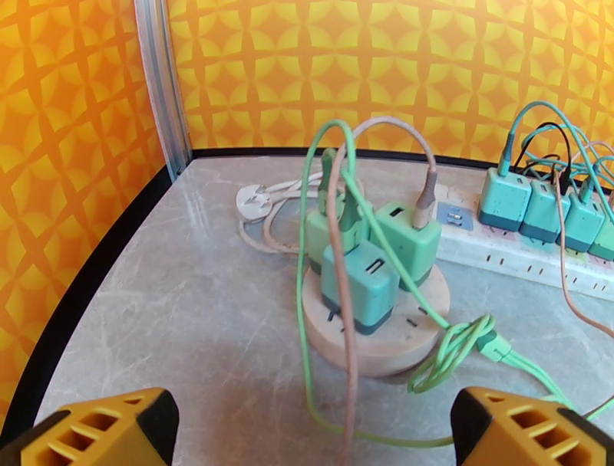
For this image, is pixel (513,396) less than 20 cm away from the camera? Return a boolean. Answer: true
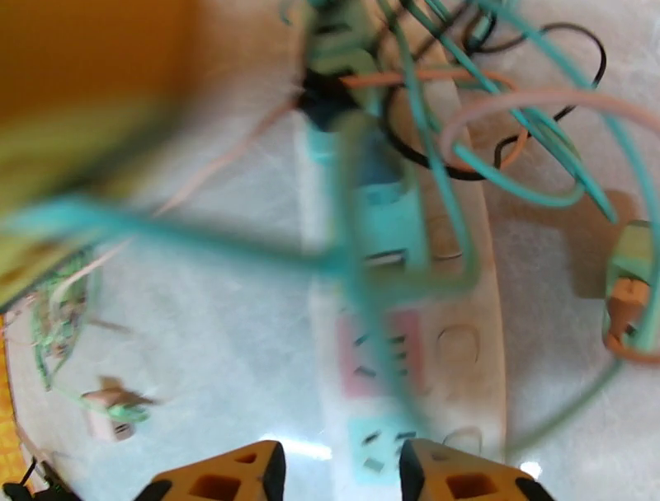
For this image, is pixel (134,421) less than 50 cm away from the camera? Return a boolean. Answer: true
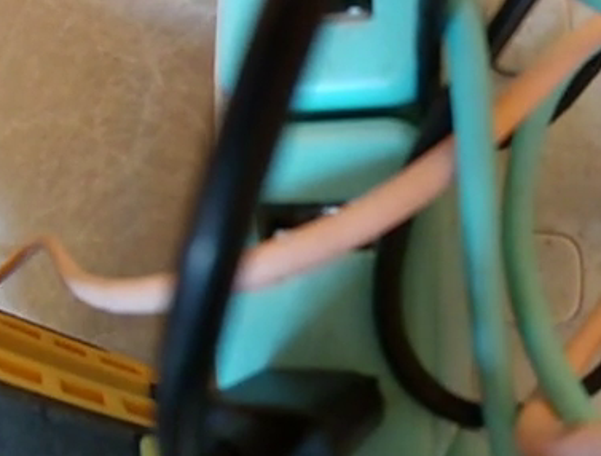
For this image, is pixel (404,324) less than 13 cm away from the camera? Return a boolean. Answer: true
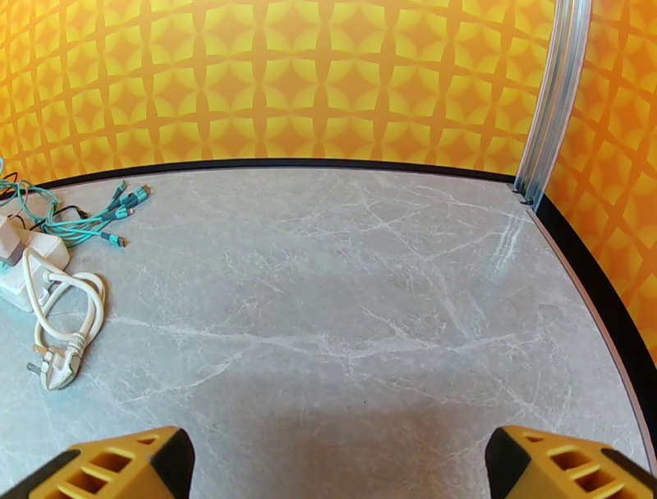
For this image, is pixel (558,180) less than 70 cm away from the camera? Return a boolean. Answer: true
